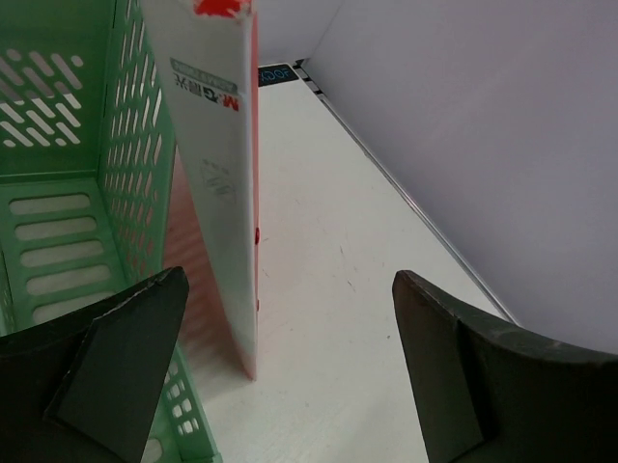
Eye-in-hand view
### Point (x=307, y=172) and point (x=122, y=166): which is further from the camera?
point (x=307, y=172)

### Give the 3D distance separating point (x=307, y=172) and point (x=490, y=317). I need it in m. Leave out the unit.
0.417

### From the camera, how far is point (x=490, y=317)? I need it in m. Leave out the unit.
0.095

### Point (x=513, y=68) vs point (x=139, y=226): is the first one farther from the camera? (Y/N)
Y.

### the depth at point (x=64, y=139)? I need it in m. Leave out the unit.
0.295

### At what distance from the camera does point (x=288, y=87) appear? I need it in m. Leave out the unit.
0.572

